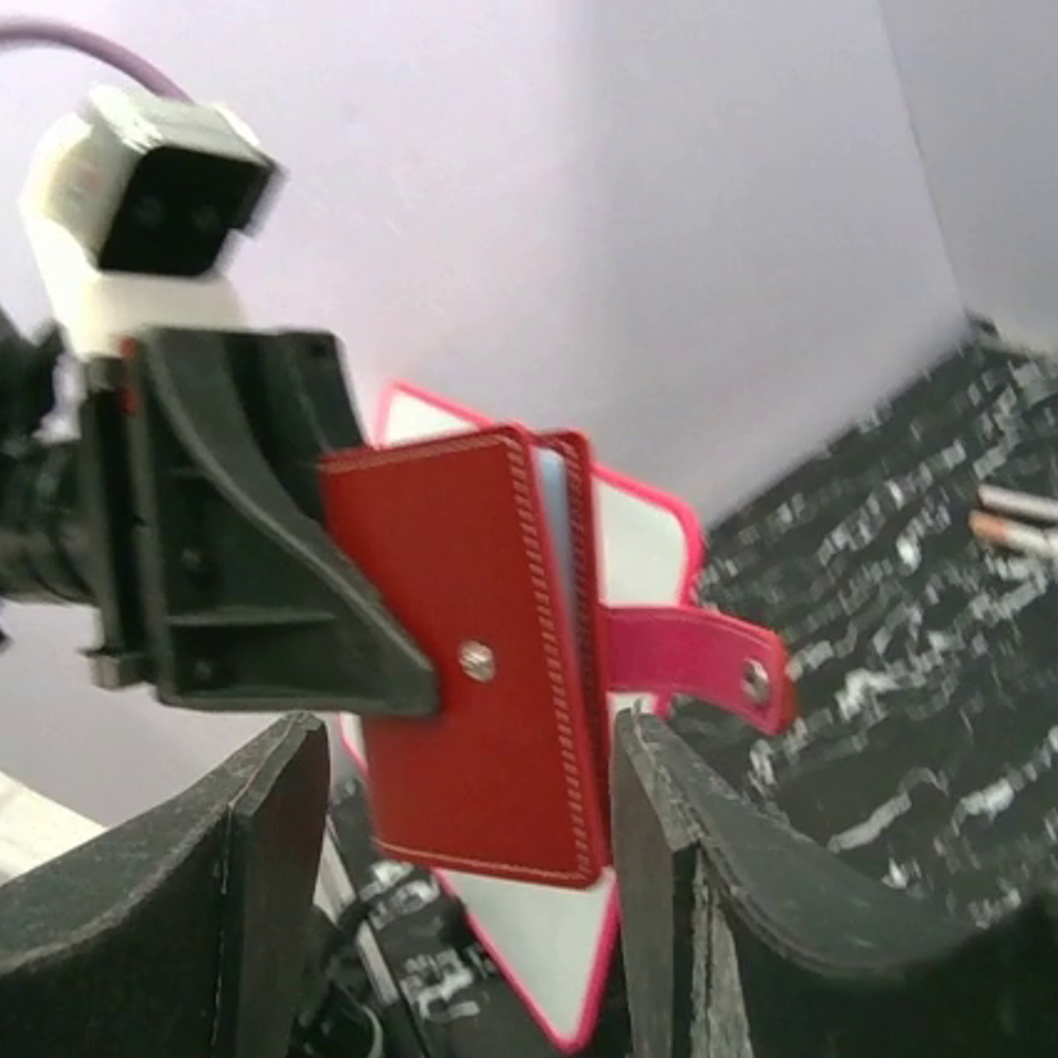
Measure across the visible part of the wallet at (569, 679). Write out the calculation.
True span ≈ 9.7 cm
Edges: (530, 430), (600, 874)
Span in the image = sqrt((600 - 530)^2 + (874 - 430)^2) = 449 px
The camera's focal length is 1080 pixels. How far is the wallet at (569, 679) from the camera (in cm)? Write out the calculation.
Depth = focal length * true span / span in the image = 1080 * 9.7 / 449 = 23.3 cm
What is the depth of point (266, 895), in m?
0.10
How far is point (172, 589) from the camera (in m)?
0.28
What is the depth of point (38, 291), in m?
0.70
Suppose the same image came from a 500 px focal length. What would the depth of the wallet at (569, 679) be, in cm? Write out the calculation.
Depth = focal length * true span / span in the image = 500 * 9.7 / 449 = 10.8 cm
